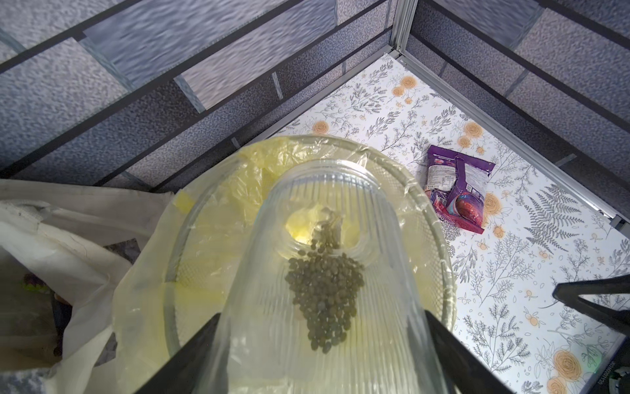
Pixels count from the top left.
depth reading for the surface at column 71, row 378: 184 mm
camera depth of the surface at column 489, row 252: 425 mm
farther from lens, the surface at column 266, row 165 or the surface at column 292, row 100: the surface at column 292, row 100
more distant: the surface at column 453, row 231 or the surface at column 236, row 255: the surface at column 453, row 231
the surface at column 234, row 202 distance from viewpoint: 207 mm
